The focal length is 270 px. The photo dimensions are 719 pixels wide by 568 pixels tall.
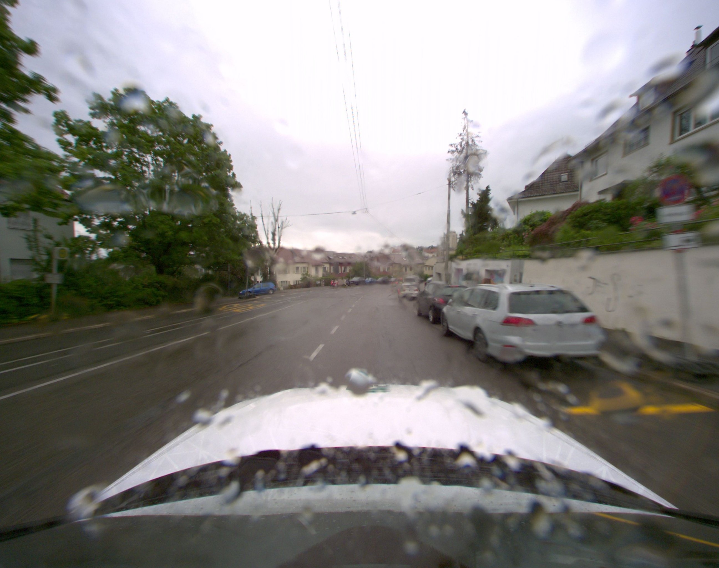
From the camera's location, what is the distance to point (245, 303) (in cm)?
1744

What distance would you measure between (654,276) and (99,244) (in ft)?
68.3

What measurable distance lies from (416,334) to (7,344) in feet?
33.9

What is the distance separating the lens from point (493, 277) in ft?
51.0

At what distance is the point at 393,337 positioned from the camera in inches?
293

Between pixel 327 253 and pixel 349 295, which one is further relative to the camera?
pixel 327 253

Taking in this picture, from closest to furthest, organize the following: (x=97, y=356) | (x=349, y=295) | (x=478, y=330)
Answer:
(x=478, y=330) → (x=97, y=356) → (x=349, y=295)

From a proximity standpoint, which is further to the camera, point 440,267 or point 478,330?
point 440,267

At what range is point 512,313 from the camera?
14.3 ft

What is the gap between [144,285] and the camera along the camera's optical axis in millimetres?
13528

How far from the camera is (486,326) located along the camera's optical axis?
4885 mm

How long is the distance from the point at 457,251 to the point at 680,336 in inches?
1231

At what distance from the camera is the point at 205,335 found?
7.89 metres

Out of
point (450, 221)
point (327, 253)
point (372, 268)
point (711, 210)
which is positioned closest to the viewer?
point (711, 210)

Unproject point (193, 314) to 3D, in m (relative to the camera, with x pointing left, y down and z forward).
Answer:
(7.72, 1.44, 12.12)

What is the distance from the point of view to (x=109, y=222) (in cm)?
1592

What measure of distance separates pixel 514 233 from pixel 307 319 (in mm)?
19017

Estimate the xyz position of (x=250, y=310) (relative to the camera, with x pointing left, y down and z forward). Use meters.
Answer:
(5.73, 1.41, 13.53)

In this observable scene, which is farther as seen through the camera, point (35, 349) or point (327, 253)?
point (327, 253)

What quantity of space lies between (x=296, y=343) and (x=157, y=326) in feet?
18.8

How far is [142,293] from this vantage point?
42.5 feet

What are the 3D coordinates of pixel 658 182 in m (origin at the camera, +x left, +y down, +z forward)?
(-4.07, -1.37, 3.73)

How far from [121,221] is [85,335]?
1183 cm
